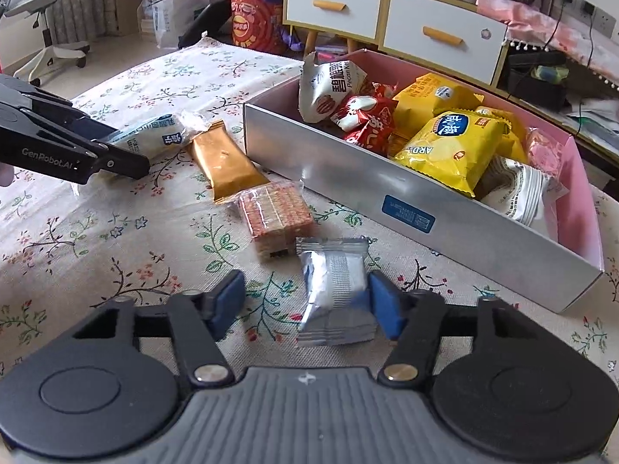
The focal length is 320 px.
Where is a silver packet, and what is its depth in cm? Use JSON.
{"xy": [337, 315], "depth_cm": 13.0}
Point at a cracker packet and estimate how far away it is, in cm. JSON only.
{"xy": [455, 148], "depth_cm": 16.8}
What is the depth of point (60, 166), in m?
0.142
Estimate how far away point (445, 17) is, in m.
0.740
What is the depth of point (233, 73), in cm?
36.8
